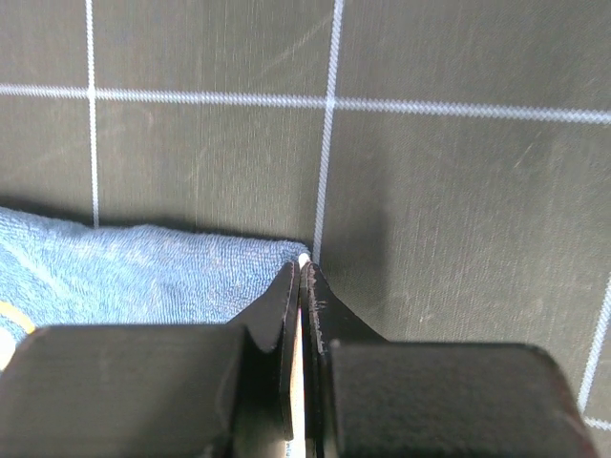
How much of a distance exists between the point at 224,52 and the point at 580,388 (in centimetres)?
18.5

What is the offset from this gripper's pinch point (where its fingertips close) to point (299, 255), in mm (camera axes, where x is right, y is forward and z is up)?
(0, 3, 7)

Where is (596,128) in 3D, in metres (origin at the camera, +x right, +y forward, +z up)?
(0.093, 0.119, 0.032)

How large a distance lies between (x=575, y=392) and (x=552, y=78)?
0.112 metres

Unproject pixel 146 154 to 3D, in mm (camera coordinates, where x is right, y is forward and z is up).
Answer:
(-70, 163, 33)

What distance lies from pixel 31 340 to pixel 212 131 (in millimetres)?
130

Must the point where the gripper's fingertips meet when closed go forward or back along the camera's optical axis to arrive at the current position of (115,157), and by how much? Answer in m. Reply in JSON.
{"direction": "forward", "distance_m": 0.019}

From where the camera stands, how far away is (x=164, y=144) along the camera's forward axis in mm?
160

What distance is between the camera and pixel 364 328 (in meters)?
0.086

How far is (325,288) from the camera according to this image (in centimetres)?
11.4

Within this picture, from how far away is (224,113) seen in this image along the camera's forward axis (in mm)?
151

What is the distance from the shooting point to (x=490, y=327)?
0.458 ft

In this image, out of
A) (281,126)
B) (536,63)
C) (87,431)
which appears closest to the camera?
(87,431)

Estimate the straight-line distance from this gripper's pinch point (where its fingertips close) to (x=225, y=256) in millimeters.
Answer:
33

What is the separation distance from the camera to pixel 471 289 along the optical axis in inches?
5.47

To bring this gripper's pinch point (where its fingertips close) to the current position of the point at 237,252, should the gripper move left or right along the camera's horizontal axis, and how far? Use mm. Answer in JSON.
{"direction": "left", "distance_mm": 26}

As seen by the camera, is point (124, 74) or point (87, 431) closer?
point (87, 431)

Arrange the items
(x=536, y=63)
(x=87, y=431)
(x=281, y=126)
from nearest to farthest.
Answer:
(x=87, y=431) → (x=536, y=63) → (x=281, y=126)

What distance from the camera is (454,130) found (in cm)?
13.0

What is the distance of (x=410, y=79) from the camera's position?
13.1 cm

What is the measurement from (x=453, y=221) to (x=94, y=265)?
0.155 m

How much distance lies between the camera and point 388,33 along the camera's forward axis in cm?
13.0

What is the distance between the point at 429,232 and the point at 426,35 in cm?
6.9

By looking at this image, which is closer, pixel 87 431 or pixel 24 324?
pixel 87 431

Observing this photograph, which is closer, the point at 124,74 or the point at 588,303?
the point at 588,303

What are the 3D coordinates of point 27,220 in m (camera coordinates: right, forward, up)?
(-0.132, 0.174, 0.004)

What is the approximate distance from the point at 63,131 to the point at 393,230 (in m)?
0.157
